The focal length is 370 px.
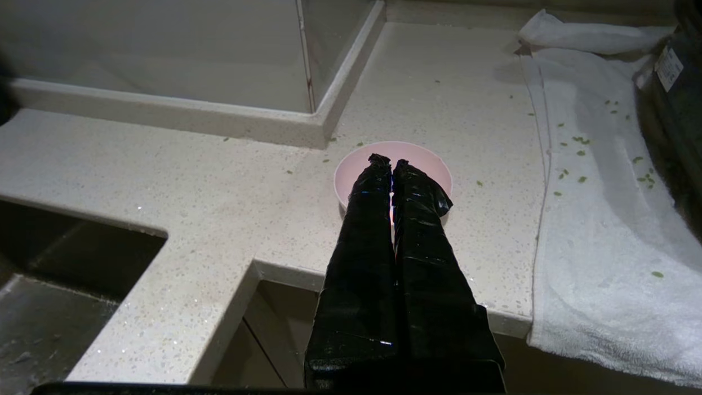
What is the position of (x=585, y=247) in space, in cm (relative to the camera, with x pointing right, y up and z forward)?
(23.8, -5.0, 37.5)

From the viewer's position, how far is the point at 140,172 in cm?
48.4

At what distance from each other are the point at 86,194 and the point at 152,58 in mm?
191

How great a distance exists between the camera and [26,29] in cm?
50.3

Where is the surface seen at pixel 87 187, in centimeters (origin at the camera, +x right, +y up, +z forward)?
(-33.6, 1.3, 47.3)

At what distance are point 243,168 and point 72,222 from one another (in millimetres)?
228

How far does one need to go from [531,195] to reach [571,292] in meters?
0.126

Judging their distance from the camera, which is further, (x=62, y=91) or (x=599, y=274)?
(x=62, y=91)

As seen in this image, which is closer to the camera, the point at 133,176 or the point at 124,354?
the point at 124,354

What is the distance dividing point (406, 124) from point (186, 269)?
0.341m

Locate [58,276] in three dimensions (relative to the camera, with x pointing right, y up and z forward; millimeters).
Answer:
(-500, -136, 633)

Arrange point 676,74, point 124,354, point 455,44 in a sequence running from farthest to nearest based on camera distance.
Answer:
point 455,44, point 676,74, point 124,354

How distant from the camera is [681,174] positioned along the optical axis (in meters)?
0.415

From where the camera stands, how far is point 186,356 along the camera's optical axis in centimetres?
32.3

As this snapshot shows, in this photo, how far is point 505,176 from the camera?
45.3cm

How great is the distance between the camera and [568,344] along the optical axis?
1.059ft

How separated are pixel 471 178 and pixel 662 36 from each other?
449 millimetres

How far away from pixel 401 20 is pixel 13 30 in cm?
63.1

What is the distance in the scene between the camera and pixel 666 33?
604mm

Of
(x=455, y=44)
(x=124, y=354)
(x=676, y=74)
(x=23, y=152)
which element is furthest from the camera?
(x=455, y=44)

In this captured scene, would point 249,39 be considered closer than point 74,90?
Yes

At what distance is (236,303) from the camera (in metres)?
0.368

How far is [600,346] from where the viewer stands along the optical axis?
31.6 cm
